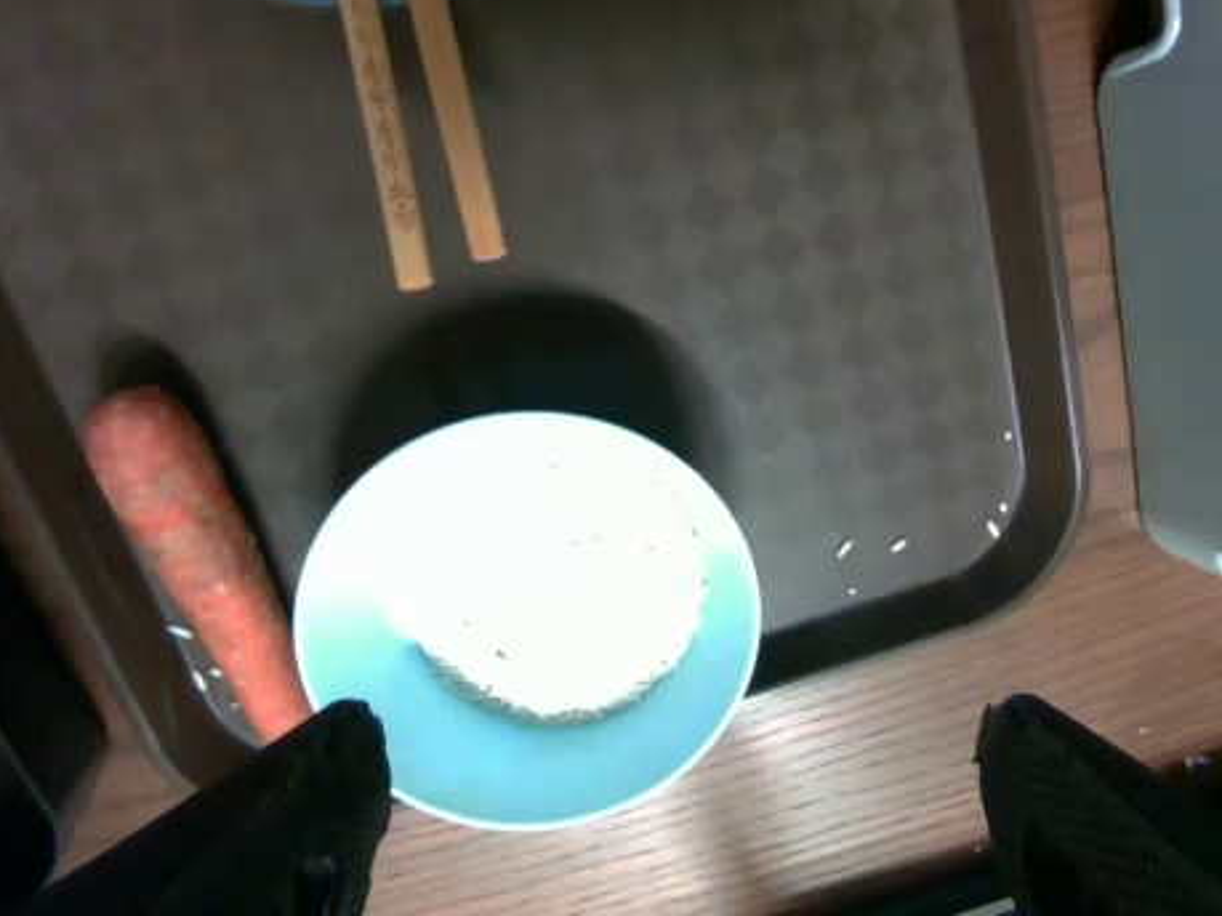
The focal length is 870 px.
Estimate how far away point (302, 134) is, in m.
0.229
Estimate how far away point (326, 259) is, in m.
0.237
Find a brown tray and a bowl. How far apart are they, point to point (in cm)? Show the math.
Brown tray: at (773, 291), depth: about 25.7 cm
Bowl: at (496, 770), depth: about 24.8 cm
Difference across the image: about 16.1 cm
Depth difference = 25.7 - 24.8 = 0.9 cm
Distance = sqrt(difference across the image^2 + depth difference^2) = sqrt(16.1^2 + 0.9^2) = 16.1 cm
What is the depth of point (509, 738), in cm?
25.9
